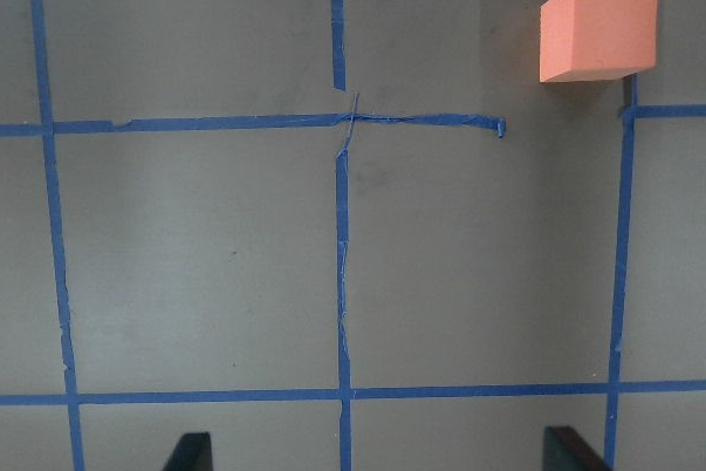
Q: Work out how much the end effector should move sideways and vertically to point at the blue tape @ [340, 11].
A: Left 1.0 cm and up 21.8 cm
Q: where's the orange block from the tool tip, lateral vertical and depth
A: Right 17.2 cm, up 18.8 cm and forward 24.5 cm
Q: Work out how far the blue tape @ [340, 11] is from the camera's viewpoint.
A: 43.8 cm
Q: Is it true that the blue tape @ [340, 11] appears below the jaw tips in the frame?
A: No
